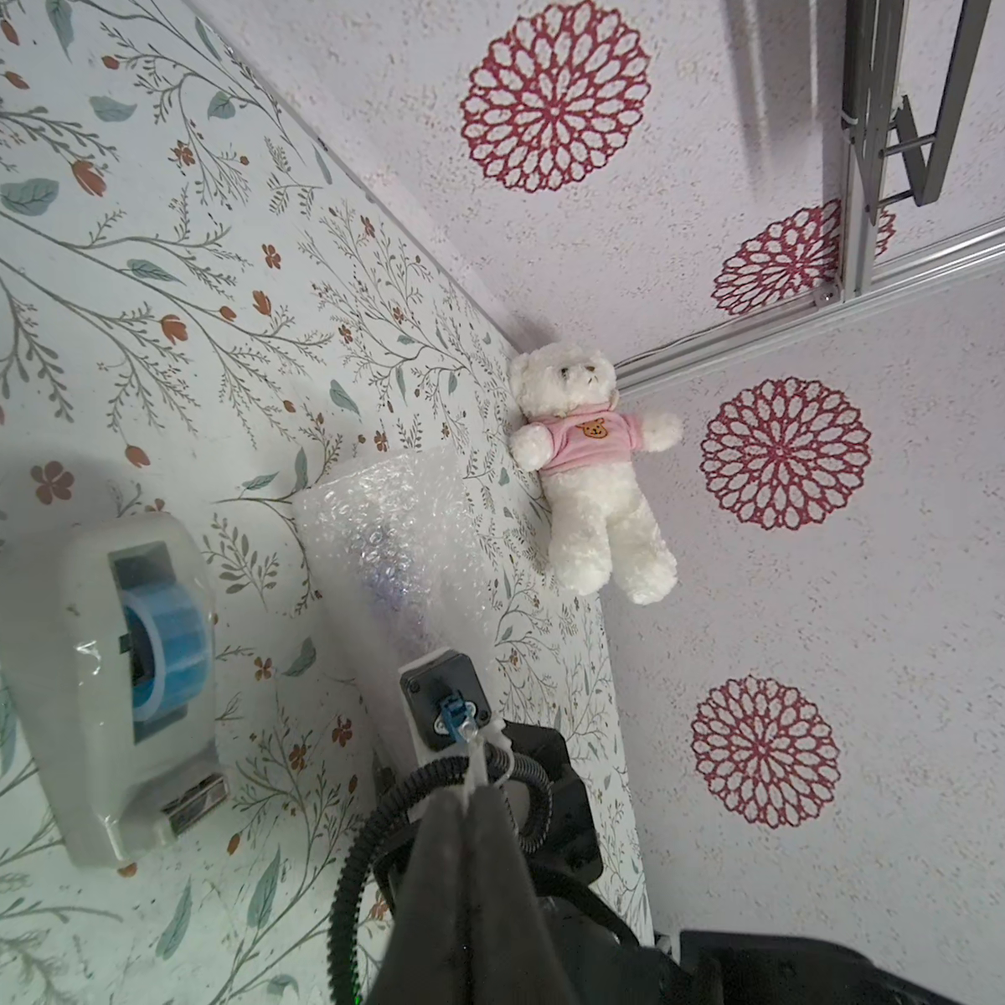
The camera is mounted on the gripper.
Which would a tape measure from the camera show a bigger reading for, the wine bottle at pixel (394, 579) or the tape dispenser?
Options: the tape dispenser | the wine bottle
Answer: the wine bottle
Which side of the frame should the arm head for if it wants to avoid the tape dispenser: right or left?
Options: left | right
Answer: right
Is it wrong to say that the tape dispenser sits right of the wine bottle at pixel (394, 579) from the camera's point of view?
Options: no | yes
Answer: yes
